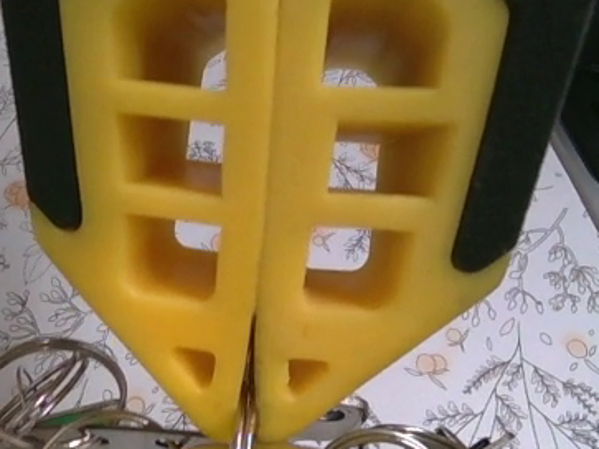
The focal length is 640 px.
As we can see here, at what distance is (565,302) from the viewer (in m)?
0.32

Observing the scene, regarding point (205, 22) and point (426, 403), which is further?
point (426, 403)

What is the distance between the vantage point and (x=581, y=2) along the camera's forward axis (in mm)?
58

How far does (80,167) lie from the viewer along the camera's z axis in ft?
0.22

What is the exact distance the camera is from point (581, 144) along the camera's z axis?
1.234ft

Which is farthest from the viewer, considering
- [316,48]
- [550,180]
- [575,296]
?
[550,180]

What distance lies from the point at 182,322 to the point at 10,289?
27.2cm

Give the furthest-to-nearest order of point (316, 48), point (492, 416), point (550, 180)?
point (550, 180), point (492, 416), point (316, 48)

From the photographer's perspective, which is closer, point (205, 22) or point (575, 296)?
point (205, 22)

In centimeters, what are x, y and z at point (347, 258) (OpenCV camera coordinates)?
(2.3, 1.7, 33.0)

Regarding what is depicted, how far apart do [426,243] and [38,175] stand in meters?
0.04

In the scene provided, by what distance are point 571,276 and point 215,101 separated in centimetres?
30.3

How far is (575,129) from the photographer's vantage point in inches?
14.91

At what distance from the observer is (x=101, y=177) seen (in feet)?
0.22

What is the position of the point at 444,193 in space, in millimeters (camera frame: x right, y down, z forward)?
(14, -3, 66)

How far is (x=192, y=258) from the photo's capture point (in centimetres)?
8.2

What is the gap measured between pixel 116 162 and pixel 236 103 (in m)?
0.01

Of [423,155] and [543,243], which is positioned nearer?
[423,155]

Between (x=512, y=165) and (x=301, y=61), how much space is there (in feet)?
0.07

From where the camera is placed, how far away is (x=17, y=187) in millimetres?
348

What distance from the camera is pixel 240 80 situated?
6.1cm

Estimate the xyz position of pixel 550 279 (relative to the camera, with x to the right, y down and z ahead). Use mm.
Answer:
(121, 27, 327)

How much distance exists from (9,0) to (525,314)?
0.30 meters
